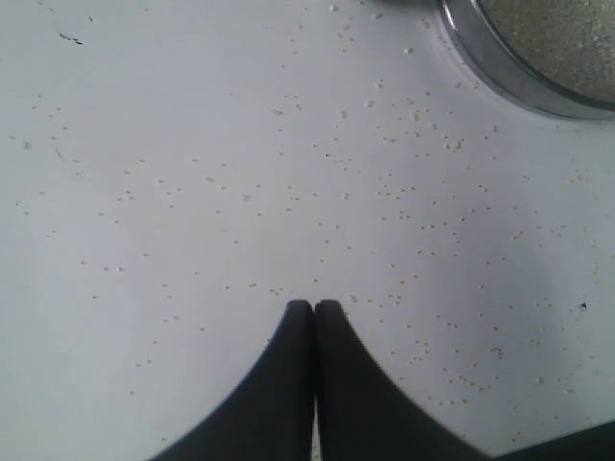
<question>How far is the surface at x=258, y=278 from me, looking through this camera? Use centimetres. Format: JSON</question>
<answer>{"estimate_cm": 28.6}</answer>
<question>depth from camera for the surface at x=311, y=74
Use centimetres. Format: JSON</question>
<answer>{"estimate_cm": 30.3}</answer>
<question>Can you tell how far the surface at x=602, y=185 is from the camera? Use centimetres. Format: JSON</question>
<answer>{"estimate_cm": 32.2}</answer>
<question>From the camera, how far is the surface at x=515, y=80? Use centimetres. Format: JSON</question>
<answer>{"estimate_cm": 30.6}</answer>
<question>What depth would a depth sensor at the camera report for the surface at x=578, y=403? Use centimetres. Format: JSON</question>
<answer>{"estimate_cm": 30.6}</answer>
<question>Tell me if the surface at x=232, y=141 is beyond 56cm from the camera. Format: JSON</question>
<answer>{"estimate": false}</answer>
